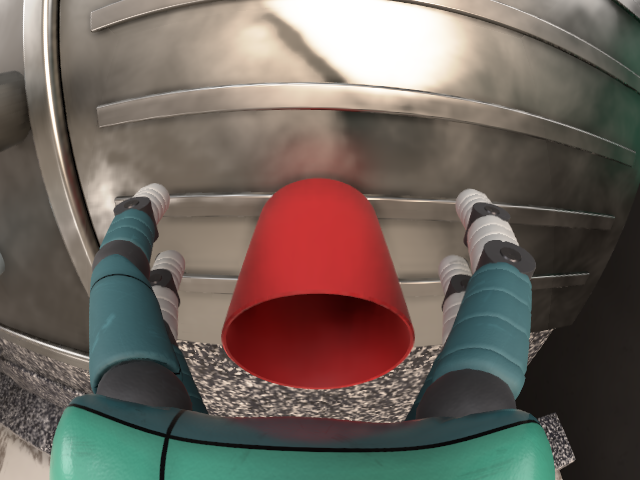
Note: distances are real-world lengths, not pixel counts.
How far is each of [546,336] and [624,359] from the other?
1.219 meters

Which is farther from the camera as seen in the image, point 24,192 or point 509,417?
point 24,192

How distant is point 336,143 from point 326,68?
0.148 ft

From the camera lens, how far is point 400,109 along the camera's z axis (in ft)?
0.503

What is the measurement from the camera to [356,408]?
371 millimetres

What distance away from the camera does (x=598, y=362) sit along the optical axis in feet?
2.992

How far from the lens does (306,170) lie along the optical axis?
179 millimetres

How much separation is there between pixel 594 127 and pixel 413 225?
0.179 metres

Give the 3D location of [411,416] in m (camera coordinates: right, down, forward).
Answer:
(0.027, 0.052, 0.074)

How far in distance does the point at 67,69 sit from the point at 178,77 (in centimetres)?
9.7

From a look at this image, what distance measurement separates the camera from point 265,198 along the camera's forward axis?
7.17 inches

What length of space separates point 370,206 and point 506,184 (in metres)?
0.106

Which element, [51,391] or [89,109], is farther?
[51,391]

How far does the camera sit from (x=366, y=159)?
17.5 cm

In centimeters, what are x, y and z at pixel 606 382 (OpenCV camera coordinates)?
(136.5, 67.9, 82.5)

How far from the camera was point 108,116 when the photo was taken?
14.8 centimetres

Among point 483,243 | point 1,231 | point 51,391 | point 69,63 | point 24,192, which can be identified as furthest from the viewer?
point 51,391

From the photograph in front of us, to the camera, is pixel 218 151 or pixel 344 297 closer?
pixel 218 151

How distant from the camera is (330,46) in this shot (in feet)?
0.460

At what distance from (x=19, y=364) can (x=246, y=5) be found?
841 millimetres

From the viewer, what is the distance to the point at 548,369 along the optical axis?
4.206 feet

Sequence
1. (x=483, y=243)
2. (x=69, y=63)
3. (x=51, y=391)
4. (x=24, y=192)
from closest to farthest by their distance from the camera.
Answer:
1. (x=483, y=243)
2. (x=69, y=63)
3. (x=24, y=192)
4. (x=51, y=391)

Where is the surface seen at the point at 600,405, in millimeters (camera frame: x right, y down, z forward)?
(1363, 804, 818)
